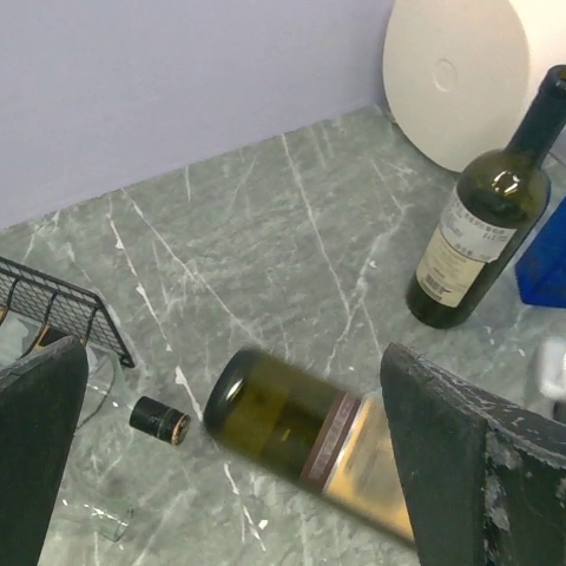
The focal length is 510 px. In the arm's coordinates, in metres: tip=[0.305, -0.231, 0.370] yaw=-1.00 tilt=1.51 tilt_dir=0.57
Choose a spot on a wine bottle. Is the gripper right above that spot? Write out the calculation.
Wine bottle: pixel (294, 423)
Going straight down, the gripper lands at: (233, 545)
Error right in the image ≈ 0.036 m
Error up in the image ≈ 0.039 m
Image right, in the arm's axes = (cos(yaw), sin(yaw)) = (cos(-1.00), sin(-1.00)) = (0.540, -0.841)
Image up, in the arm's axes = (-sin(yaw), cos(yaw)) = (0.841, 0.540)
Move = error right · image right + error up · image up = 0.036 · (0.540, -0.841) + 0.039 · (0.841, 0.540) = (0.052, -0.009) m
New position = tip + move = (0.305, -0.231) + (0.052, -0.009) = (0.357, -0.240) m
Length of the move = √(0.052² + (-0.009)²) = 0.053 m
Lined up (within 0.02 m)? 0.053 ≥ 0.02, so no
